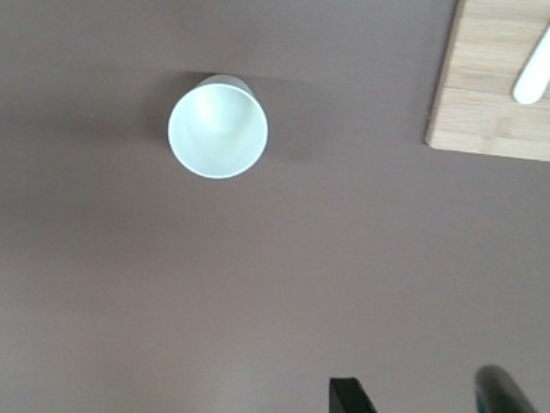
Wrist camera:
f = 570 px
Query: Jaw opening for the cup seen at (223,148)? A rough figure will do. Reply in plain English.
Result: Roughly 3in.
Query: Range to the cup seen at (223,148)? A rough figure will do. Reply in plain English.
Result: Depth: 18in.
